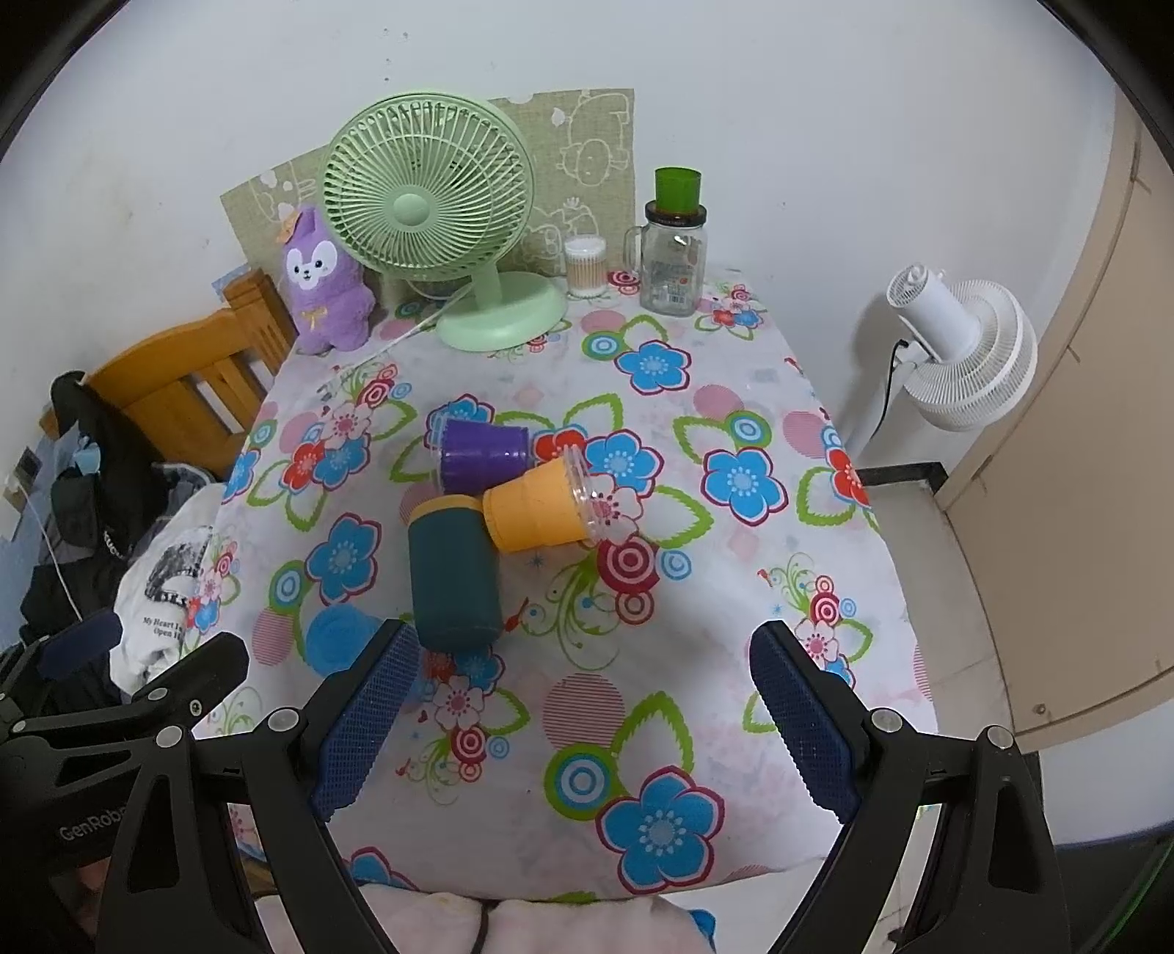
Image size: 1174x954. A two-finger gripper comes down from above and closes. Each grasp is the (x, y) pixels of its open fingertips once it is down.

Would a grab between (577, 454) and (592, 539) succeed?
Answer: No

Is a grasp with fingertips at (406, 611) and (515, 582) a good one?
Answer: Yes

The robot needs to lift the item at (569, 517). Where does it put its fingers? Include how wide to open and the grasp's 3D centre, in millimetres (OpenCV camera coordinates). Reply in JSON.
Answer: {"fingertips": [[501, 480], [520, 564]], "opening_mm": 80, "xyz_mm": [-57, 14, 351]}

